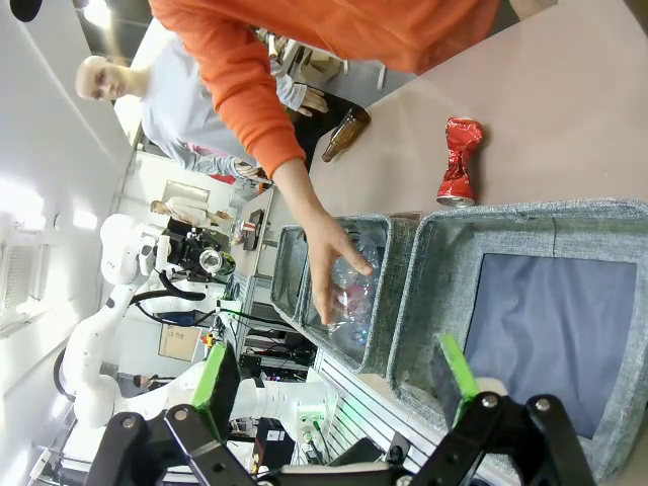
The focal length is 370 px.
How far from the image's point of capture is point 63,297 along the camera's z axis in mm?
3144

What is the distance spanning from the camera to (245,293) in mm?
2341

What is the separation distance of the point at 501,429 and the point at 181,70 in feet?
3.991

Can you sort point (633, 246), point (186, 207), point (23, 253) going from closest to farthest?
point (633, 246) < point (23, 253) < point (186, 207)

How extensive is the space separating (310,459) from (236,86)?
0.950 m

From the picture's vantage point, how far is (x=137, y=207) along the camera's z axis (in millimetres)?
4632

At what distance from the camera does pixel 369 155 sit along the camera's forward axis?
2.635 feet

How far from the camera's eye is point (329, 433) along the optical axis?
37.33 inches

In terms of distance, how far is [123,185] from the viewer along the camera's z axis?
4547mm

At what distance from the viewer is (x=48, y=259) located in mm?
2734

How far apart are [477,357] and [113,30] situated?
542.3cm

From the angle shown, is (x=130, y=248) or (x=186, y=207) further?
(x=186, y=207)

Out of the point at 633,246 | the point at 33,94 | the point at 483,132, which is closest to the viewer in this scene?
the point at 633,246

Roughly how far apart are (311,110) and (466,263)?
0.866 meters

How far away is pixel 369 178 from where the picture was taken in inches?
30.58

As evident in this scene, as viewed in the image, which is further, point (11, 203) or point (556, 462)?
point (11, 203)

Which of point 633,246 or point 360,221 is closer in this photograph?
point 633,246

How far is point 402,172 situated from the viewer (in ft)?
2.158

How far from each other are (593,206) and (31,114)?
310.1 centimetres

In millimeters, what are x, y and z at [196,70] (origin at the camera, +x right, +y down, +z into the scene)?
(-399, -563, 1000)

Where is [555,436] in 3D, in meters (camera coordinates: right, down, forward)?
(0.061, 0.050, 0.074)

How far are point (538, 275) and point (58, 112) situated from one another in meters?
3.406

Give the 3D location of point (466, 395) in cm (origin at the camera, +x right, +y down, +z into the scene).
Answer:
(4.4, 4.5, 10.0)
